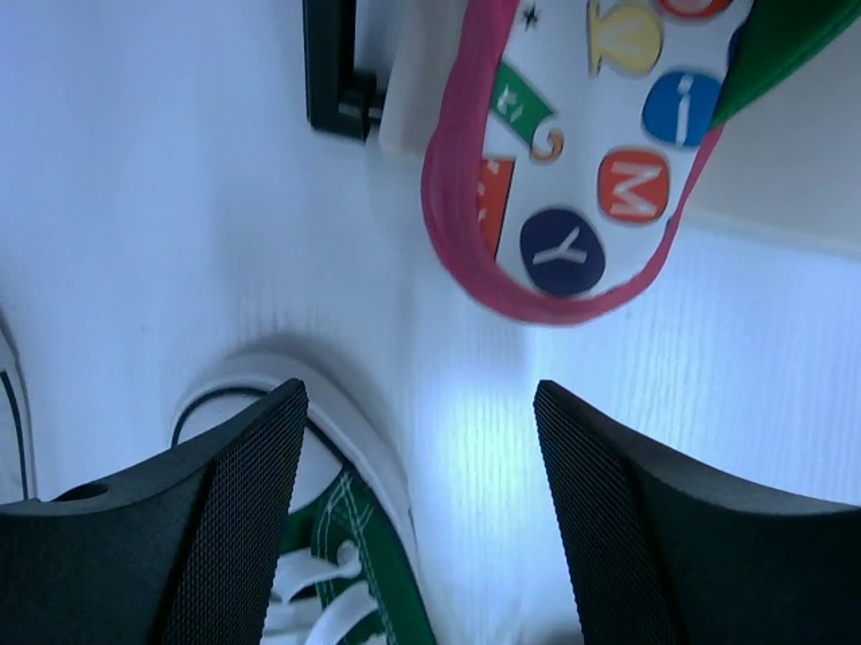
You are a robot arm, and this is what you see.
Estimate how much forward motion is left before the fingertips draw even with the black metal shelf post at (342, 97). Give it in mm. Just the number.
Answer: 98
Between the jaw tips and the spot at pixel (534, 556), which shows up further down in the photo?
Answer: the spot at pixel (534, 556)
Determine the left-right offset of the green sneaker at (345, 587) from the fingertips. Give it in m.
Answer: left: 0.028
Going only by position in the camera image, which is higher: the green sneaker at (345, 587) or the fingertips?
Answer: the fingertips
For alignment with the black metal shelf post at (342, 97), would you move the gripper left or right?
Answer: left
